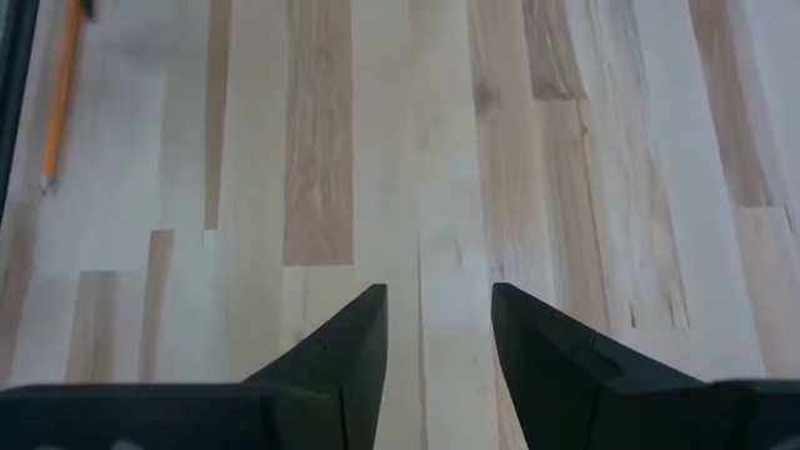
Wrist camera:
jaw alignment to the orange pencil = Left by 0.253 meters, then up by 0.066 meters
